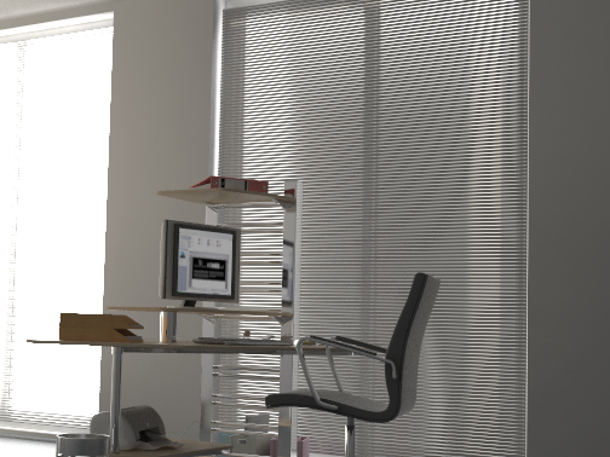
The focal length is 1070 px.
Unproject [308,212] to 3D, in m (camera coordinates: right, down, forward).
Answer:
(0.01, -0.10, 6.48)

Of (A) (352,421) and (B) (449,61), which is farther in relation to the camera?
(B) (449,61)

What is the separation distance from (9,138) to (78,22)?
1030 mm

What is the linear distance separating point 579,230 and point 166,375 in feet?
8.78

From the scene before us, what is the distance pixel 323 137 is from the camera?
648cm

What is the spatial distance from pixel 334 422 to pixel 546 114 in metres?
2.10

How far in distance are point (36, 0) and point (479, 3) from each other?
9.83 feet

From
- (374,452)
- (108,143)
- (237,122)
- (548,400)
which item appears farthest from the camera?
(108,143)

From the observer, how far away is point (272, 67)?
6.68 metres

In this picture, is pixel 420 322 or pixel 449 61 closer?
pixel 420 322

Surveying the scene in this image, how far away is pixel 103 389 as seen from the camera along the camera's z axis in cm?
696

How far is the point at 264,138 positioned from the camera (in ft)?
21.9

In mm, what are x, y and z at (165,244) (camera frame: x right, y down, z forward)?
(-659, 77, 5022)

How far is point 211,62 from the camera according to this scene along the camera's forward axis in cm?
681

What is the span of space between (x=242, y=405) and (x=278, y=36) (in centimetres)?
241

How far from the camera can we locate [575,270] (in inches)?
224

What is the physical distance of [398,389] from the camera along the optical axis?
4.27 m

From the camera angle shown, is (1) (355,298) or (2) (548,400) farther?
(1) (355,298)

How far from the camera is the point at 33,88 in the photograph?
760 cm

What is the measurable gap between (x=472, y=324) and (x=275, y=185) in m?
1.49

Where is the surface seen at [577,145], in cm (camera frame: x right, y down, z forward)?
(140, -43, 573)

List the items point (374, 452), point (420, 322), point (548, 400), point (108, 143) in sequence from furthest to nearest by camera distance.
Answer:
point (108, 143) → point (374, 452) → point (548, 400) → point (420, 322)

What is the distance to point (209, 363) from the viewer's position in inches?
221
